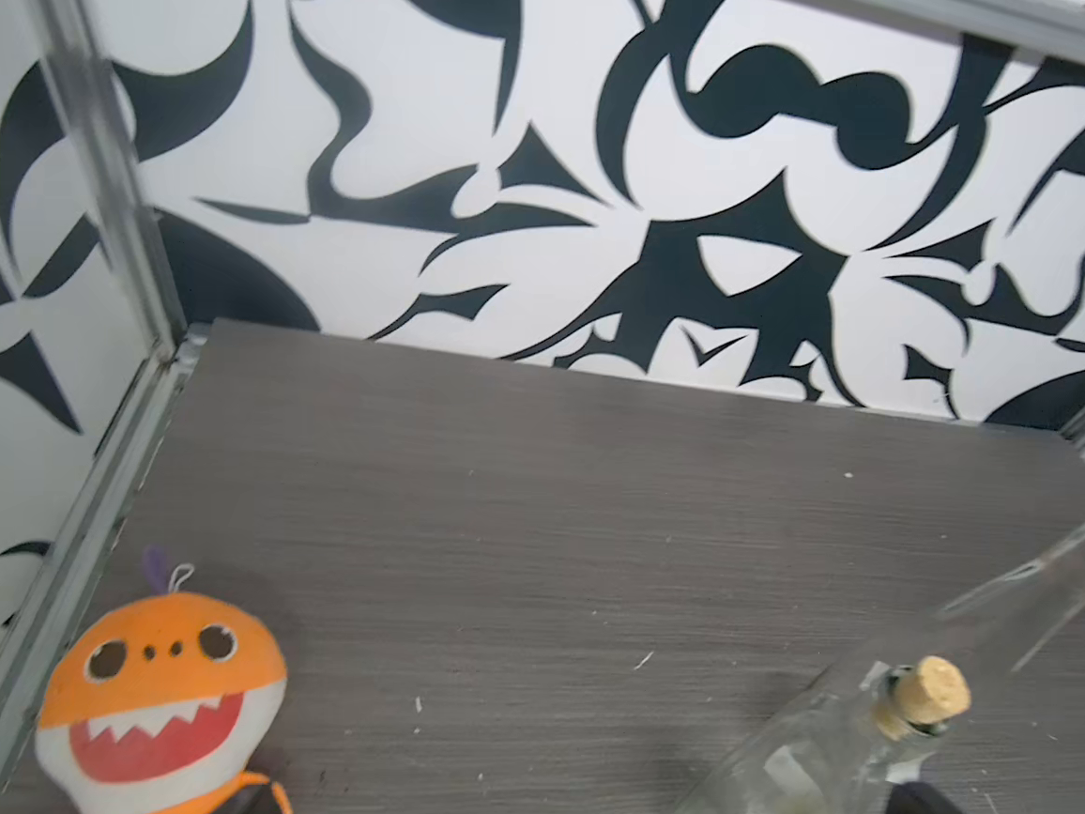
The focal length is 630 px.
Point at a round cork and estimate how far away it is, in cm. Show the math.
Location: (933, 697)
Edges: (896, 705), (962, 676)
Size in pixels = sqrt((962 - 896)^2 + (705 - 676)^2) = 72 px
Physical size ≈ 2.8 cm
Depth = focal length * physical size / size in pixels = 630 * 2.8 / 72 = 24.5 cm
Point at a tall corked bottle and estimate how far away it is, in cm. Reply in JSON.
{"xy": [802, 779], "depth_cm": 31.2}
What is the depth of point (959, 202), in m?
0.642
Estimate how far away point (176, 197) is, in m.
0.576
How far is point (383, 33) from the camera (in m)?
0.497
